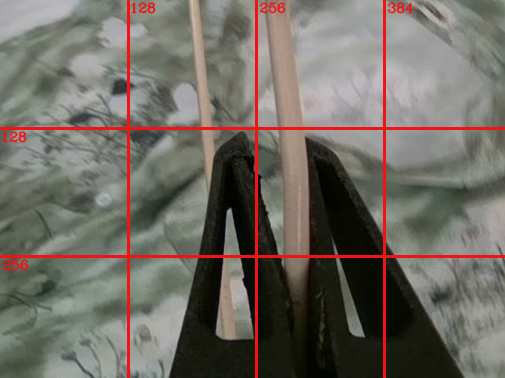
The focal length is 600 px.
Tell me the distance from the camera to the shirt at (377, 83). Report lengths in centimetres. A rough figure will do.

44 cm

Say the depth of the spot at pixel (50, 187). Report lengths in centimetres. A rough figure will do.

45 cm

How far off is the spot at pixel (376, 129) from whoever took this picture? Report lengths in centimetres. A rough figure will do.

42 cm

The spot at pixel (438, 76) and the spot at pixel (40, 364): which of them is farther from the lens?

the spot at pixel (438, 76)

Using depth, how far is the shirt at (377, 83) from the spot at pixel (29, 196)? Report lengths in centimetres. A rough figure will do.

28 cm

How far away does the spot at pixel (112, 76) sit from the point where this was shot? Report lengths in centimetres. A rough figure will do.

51 cm

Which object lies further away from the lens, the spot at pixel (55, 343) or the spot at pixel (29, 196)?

the spot at pixel (29, 196)

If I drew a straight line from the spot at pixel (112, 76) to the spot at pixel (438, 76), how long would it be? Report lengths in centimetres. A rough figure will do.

27 cm

